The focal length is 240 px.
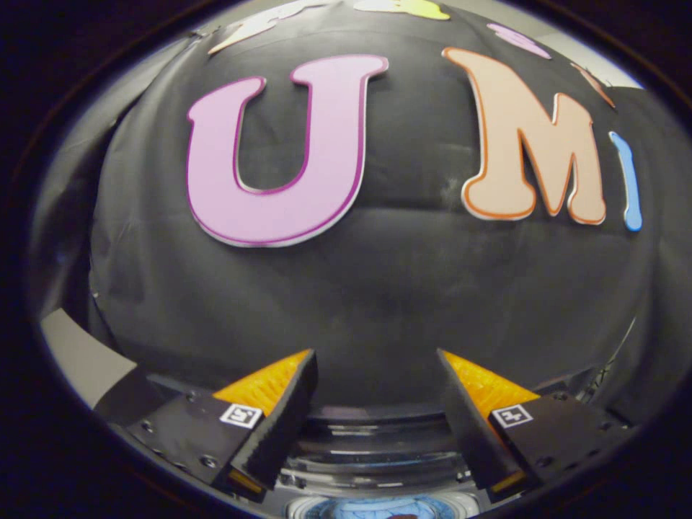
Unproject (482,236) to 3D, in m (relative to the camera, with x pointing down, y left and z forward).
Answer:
(-0.034, -0.161, 0.246)

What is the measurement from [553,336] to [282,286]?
43.9cm

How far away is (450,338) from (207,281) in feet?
1.141

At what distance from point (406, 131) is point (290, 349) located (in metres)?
0.351

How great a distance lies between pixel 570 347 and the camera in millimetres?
261

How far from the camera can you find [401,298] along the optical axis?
272 mm

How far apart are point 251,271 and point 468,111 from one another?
363 millimetres

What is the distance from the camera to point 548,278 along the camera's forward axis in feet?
0.809

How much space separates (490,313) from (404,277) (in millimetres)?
138

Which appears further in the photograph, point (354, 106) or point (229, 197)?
point (229, 197)

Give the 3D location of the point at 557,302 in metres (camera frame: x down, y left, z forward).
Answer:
(0.074, -0.325, 0.251)

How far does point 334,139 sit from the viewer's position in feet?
0.779

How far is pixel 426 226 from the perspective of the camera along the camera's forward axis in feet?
0.825

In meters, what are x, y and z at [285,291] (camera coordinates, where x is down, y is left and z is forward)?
(0.044, 0.075, 0.284)

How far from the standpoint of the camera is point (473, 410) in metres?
0.065

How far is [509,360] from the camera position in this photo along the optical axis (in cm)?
27.6

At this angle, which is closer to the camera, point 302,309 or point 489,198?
point 489,198

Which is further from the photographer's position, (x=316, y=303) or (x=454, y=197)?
(x=316, y=303)

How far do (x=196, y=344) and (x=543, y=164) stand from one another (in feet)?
2.031

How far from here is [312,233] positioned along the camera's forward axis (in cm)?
26.6

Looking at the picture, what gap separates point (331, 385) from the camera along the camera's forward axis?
0.309m
